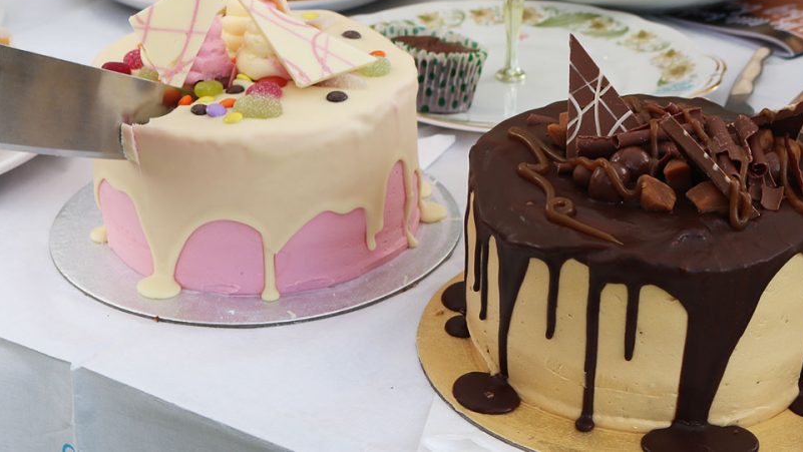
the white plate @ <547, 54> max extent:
0.26 m
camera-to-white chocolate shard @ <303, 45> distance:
0.89 m
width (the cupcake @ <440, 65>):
0.07 m
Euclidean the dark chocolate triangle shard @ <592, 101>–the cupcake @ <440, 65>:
0.25 m
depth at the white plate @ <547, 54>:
1.17 m
